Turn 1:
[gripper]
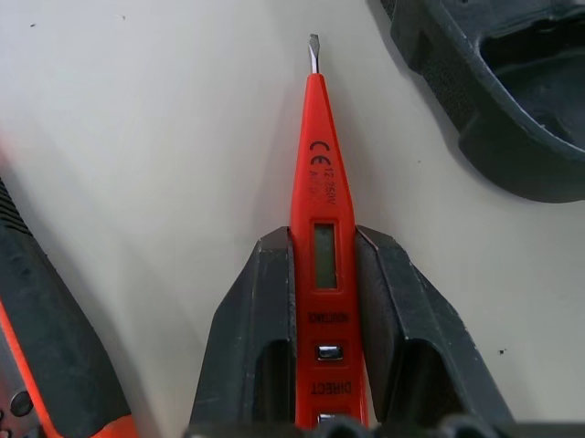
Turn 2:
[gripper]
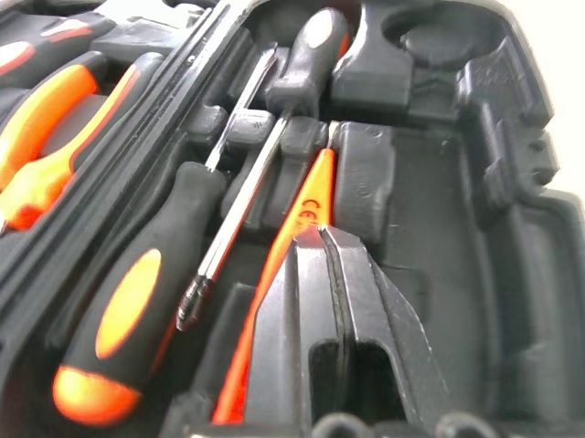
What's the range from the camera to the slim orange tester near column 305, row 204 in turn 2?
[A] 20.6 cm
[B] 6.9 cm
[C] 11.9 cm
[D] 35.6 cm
C
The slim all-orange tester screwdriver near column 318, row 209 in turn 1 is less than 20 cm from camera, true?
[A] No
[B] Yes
B
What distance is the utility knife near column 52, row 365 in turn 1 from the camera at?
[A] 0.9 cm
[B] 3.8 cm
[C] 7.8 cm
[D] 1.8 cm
C
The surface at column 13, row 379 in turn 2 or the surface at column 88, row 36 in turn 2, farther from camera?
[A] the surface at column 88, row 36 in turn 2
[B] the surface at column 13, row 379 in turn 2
A
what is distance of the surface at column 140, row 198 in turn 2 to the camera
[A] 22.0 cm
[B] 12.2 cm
B
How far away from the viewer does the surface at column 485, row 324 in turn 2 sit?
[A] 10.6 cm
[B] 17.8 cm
A
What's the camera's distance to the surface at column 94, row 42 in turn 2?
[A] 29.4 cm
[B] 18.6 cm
B
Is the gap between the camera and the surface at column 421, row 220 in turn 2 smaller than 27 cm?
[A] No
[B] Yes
B
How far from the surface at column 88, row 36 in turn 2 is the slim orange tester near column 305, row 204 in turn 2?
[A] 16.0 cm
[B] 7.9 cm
A
